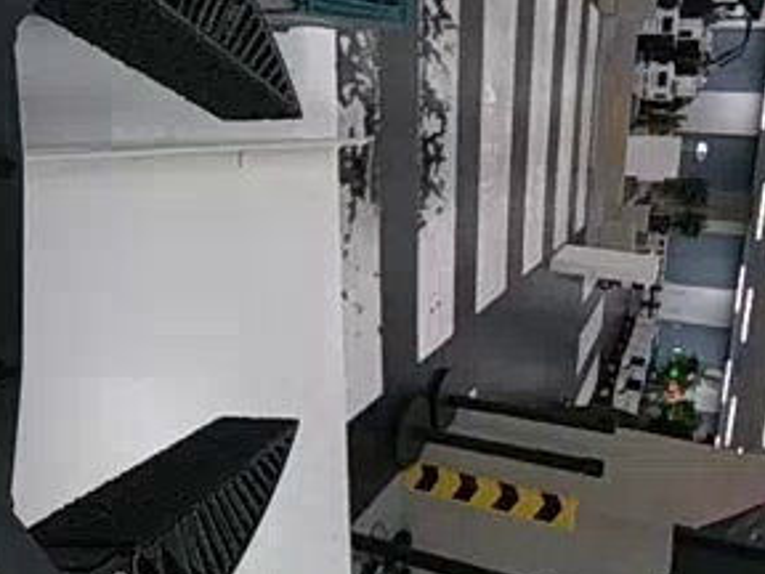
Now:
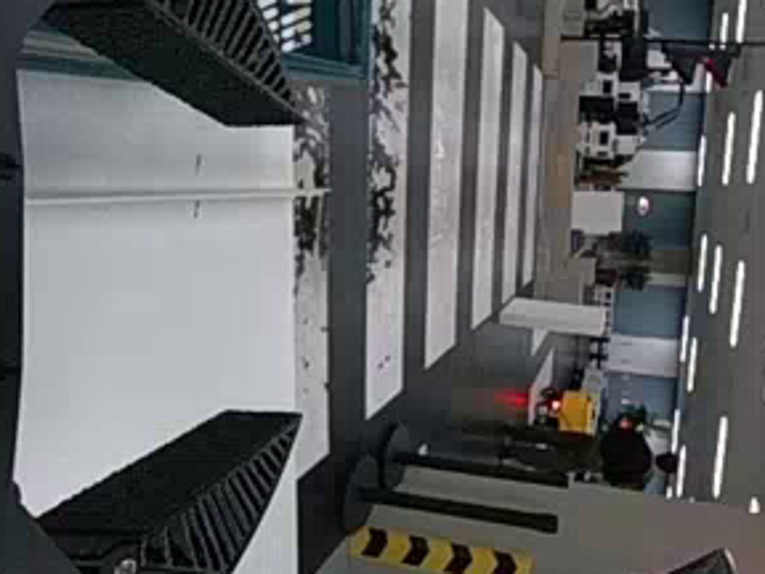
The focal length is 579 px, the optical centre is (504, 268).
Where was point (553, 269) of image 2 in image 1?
[606, 217]
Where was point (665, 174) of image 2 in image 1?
[726, 117]
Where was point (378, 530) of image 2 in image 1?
[430, 466]
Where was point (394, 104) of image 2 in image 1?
[444, 47]
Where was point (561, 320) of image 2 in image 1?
[613, 267]
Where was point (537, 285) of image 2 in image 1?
[590, 233]
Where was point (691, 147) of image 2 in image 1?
[756, 88]
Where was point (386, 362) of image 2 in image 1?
[437, 307]
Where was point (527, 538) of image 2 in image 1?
[573, 481]
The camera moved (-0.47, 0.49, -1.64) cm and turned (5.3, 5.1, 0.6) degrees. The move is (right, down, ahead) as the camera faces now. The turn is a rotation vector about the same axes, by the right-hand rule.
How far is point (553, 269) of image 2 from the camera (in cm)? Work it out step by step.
In image 1: (606, 217)
Lens distortion: small
Corrected for the turn = (606, 217) rotated by (-5.3, -5.1, -0.6) degrees = (553, 270)
Parallax in y = 270 − 269 = 1 px, too small to triangulate
Depth ≈ 740.8 cm
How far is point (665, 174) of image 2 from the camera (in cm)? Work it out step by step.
In image 1: (726, 117)
Lens distortion: small
Corrected for the turn = (726, 117) rotated by (-5.3, -5.1, -0.6) degrees = (664, 175)
Parallax in x = 664 − 665 = -1 px, too small to triangulate
Depth ≈ 1326.3 cm
